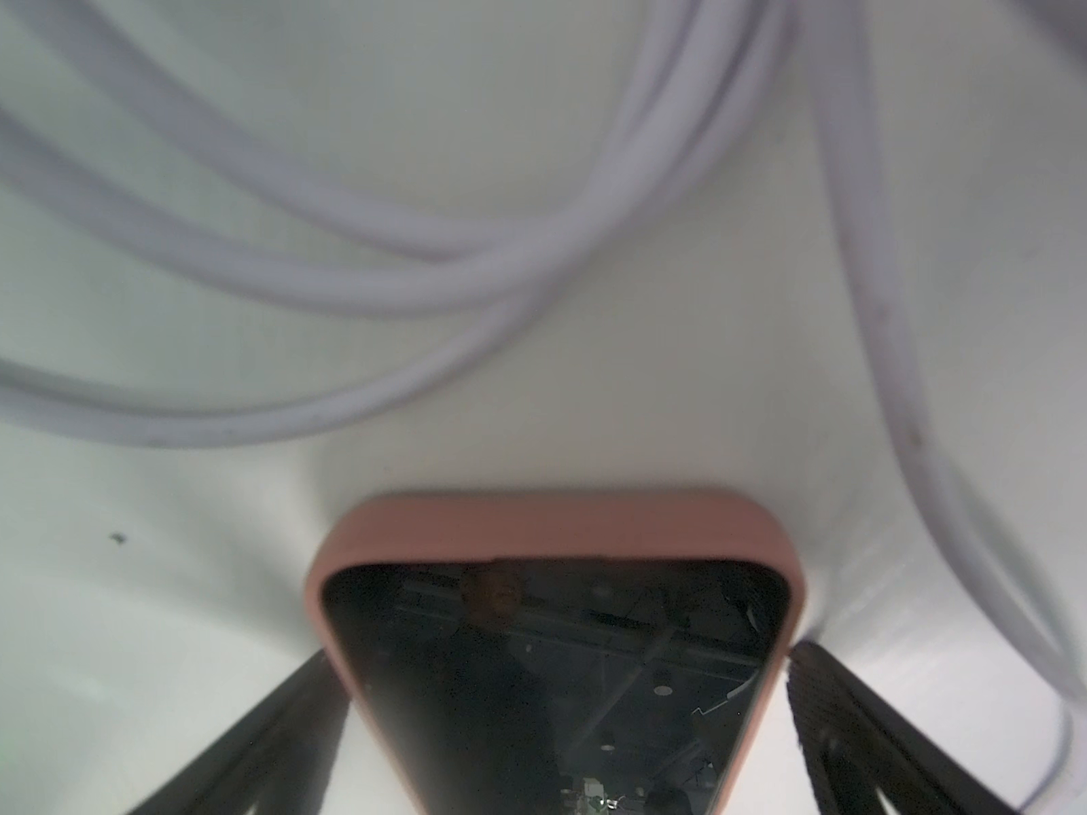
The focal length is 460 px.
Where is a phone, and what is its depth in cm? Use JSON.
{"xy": [557, 638], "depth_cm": 7.6}
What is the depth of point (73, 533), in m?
0.076
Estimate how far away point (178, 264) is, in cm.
5.3
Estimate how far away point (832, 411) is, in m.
0.064
